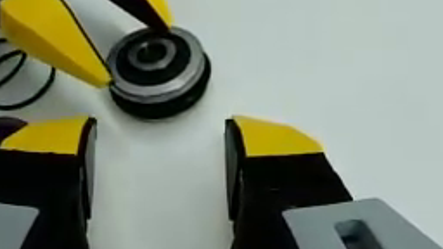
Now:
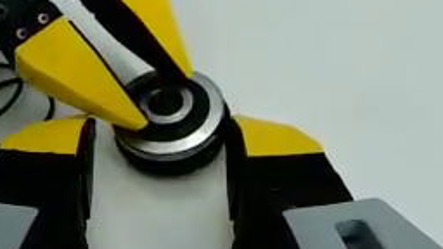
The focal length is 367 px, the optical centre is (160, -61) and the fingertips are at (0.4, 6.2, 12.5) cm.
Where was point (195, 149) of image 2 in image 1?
[178, 91]
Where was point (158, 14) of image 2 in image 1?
out of view
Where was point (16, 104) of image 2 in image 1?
[20, 72]
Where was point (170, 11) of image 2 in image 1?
out of view
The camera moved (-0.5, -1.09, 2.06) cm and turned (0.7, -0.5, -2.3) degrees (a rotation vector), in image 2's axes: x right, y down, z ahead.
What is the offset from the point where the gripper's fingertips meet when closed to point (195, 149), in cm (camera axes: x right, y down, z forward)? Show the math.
Match in image 1: (178, 91)
Lens distortion: too large to triangulate
Depth by eye ≈ 10.7 cm
Right of the camera ≈ 1.2 cm
Down from the camera ≈ 7.0 cm
From the fingertips = (right, down, depth) − fingertips = (1.2, 7.0, 10.7) − (0.4, 6.2, 12.5) = (0.8, 0.8, -1.8) cm
Would closing now pinch that exact spot? yes
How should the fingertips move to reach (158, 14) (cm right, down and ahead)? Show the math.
Match in image 1: out of view, so can't triangulate
Depth by eye ≈ 13.1 cm
Right of the camera = (x − centre x) × depth / focal length = (158 − 160) × 13.1 / 367 = -0.1 cm
Down from the camera = (y − centre y) × depth / focal length = (14 − (-61)) × 13.1 / 367 = 2.7 cm
From the fingertips = (right, down, depth) − fingertips = (-0.1, 2.7, 13.1) − (0.4, 6.2, 12.5) = (-0.5, -3.5, 0.6) cm
Would closing now pinch that exact spot? no
